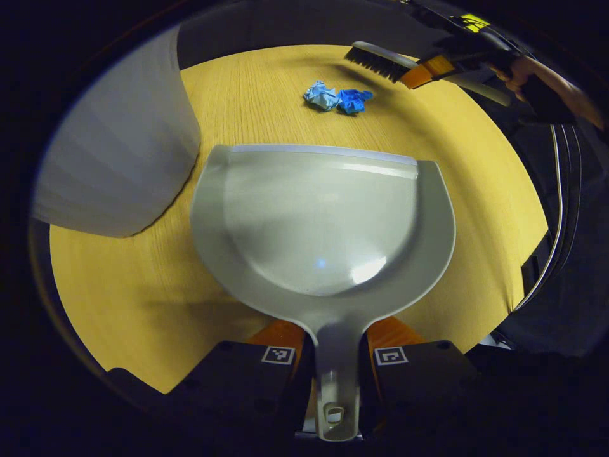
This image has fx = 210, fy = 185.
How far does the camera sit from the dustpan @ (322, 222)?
Around 173 millimetres.
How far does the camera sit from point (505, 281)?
Around 189 millimetres.
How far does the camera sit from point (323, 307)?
Around 129 millimetres.
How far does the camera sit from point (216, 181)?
Around 165 millimetres.
